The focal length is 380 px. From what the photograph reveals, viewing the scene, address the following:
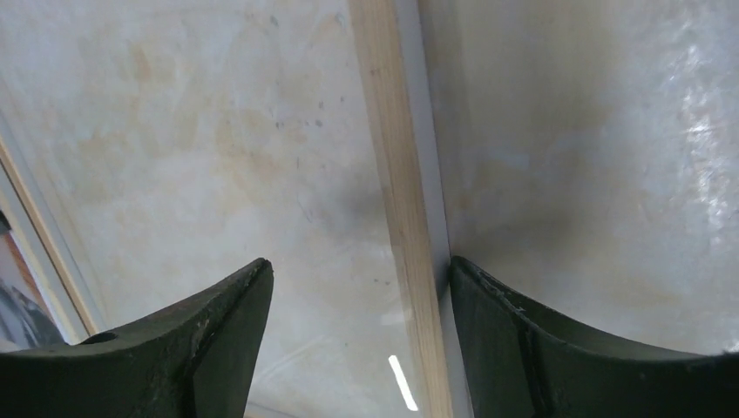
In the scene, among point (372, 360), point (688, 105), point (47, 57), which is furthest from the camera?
point (47, 57)

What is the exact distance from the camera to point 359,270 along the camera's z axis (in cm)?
17.4

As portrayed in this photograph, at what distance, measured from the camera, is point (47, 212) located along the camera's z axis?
0.293 m

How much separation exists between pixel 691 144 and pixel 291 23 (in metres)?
0.137

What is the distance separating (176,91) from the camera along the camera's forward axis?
18.3cm

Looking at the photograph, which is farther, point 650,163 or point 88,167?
point 88,167

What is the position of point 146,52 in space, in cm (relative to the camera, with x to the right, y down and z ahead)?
(-10.9, -7.8, 18.2)

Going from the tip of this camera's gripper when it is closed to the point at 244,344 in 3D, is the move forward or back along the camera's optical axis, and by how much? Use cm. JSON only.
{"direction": "back", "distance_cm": 3.6}

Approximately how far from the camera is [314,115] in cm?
15.4

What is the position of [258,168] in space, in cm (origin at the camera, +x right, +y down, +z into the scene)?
(-5.3, -2.0, 17.8)

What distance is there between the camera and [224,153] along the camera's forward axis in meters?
0.184

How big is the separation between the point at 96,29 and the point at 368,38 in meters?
0.157

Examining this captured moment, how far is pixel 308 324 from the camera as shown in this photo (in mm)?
204

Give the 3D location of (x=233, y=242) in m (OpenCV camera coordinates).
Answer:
(-0.074, 0.017, 0.206)

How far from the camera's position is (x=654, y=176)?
110 mm

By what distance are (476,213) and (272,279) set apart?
0.081 meters

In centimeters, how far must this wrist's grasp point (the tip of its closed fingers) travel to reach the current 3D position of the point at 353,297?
3.9

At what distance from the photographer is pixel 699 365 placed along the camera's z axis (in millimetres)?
41

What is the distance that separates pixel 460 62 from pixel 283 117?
77 mm

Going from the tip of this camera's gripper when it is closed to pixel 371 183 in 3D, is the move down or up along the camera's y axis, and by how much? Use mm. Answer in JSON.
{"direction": "up", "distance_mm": 32}

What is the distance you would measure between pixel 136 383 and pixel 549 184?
4.79 inches

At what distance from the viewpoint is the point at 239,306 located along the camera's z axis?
10.7 centimetres

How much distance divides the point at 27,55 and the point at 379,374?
0.280 metres

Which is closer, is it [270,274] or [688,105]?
[688,105]

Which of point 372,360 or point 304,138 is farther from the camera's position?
point 372,360

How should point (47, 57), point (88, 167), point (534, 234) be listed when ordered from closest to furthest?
point (534, 234), point (47, 57), point (88, 167)

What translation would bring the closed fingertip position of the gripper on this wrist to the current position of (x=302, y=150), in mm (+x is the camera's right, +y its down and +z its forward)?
(-25, -47, 14)
